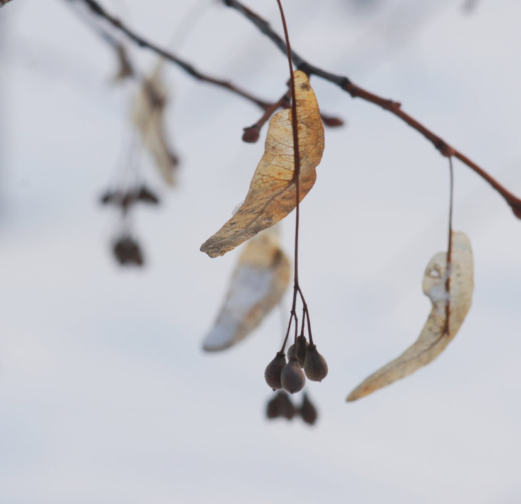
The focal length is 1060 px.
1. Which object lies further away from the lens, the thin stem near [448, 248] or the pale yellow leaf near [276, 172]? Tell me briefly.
The thin stem.
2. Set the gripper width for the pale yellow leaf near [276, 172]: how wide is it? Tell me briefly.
Maybe 1.4 centimetres.
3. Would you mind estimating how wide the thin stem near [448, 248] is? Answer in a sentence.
That'd be about 0.1 centimetres.
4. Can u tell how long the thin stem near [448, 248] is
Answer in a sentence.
I'd say 4.9 centimetres.
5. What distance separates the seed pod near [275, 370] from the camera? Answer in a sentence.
I'd estimate 25.9 centimetres.
